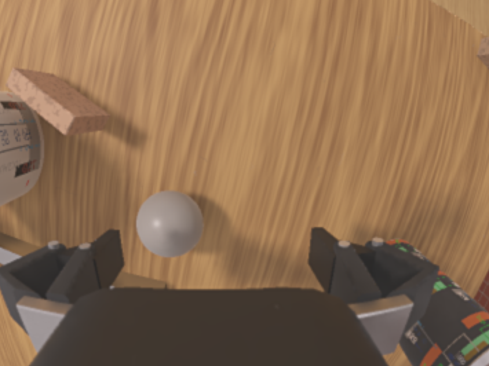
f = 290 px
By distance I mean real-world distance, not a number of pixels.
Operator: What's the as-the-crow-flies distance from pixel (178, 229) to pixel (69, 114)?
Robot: about 8.9 cm
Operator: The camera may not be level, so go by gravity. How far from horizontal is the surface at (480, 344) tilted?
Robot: about 90 degrees
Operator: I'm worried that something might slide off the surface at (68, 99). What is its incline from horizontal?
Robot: about 90 degrees
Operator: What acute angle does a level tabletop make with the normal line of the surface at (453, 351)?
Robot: about 0 degrees
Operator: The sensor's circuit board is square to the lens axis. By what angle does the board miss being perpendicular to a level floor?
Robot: about 76 degrees
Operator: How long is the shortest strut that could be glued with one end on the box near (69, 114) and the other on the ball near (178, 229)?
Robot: about 5.8 cm
